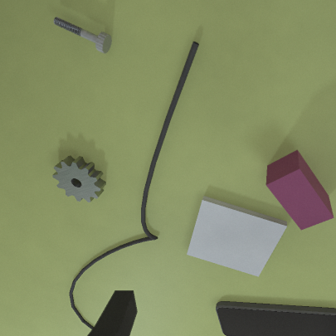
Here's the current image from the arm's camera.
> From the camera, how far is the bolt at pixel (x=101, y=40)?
188 mm.
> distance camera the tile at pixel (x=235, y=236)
249 mm.
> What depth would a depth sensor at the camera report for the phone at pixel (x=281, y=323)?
296 mm.
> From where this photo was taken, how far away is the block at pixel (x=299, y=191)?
180 mm.
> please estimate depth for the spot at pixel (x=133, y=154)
243 mm.
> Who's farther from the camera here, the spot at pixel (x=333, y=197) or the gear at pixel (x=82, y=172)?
The gear at pixel (x=82, y=172).
